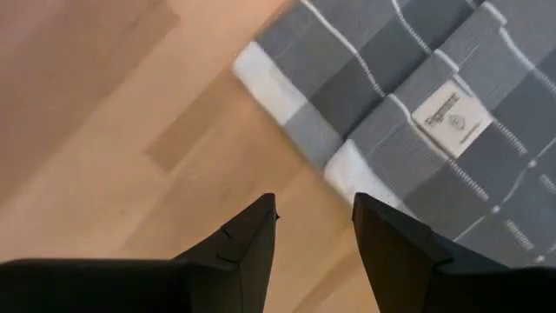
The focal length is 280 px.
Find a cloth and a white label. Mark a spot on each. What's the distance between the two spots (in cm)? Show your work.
Cloth: at (481, 194), depth ≈ 14.2 cm
White label: at (453, 117), depth ≈ 14.0 cm
Gap in the image plane ≈ 4.2 cm
Depth gap = 14.2 - 14.0 = 0.2 cm
Distance = sqrt(gap in the image plane^2 + depth gap^2) = sqrt(4.2^2 + 0.2^2) = 4.2 cm
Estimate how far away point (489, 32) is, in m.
0.139
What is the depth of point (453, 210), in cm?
14.2
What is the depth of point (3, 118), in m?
0.128
